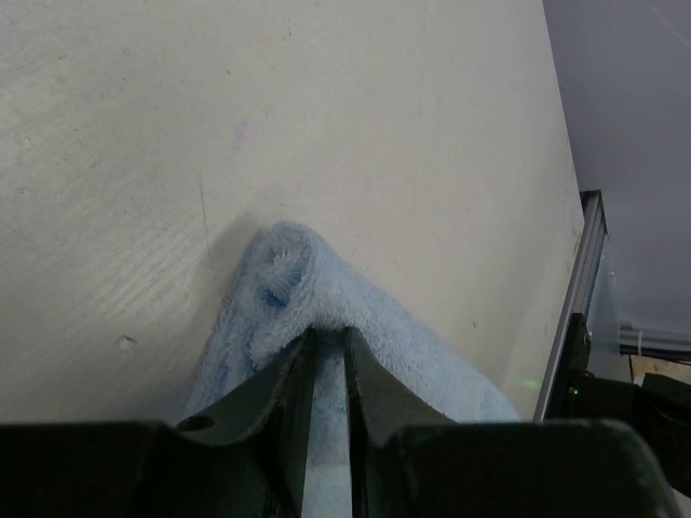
| range to the spot at pixel x=183, y=76 | 5 inches. |
| camera depth of the spot at pixel x=411, y=330 | 7 inches. |
| range to the spot at pixel x=42, y=168 | 4 inches. |
| distance from camera to the spot at pixel x=151, y=243 | 5 inches. |
| foreground pick, the spot at pixel x=469, y=149 vs the spot at pixel x=598, y=198 | The spot at pixel x=469, y=149. |
